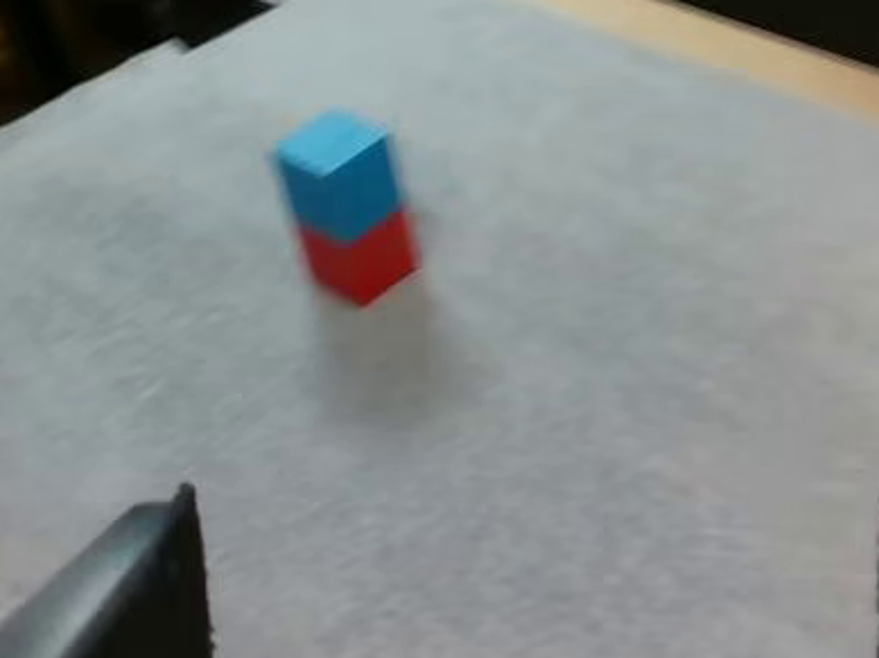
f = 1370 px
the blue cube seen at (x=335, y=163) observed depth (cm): 59.7
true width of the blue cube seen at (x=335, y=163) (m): 0.051
